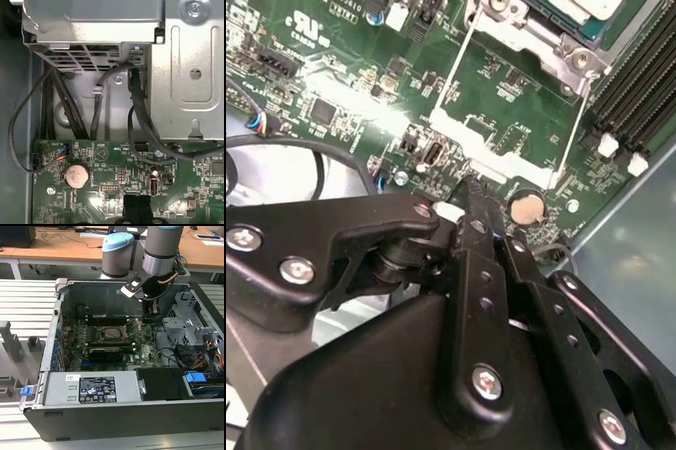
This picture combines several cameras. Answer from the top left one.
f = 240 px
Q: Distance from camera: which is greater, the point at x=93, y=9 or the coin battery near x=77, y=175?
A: coin battery near x=77, y=175
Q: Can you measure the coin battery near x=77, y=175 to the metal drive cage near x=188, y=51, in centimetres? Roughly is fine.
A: 14
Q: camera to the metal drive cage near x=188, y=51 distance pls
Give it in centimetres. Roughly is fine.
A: 13
